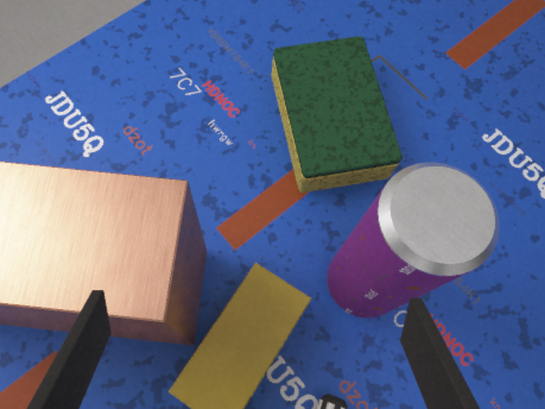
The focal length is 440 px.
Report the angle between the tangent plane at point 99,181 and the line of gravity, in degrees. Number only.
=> 90
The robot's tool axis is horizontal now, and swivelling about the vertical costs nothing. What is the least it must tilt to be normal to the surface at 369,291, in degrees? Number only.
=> 0
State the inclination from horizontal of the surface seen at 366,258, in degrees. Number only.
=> 90
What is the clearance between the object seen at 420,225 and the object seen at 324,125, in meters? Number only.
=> 0.048
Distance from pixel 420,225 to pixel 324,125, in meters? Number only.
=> 0.154
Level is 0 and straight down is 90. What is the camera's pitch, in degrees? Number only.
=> 67
